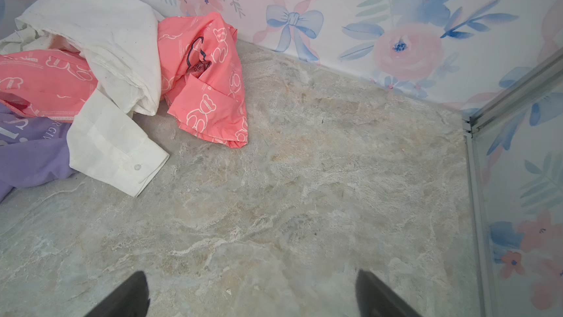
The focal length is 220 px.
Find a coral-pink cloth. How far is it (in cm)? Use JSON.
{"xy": [43, 83], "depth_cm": 37.2}
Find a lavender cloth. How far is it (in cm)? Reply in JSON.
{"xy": [11, 150], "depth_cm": 35.2}
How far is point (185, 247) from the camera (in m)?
0.36
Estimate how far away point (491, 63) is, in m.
0.46
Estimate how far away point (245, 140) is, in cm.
44.6
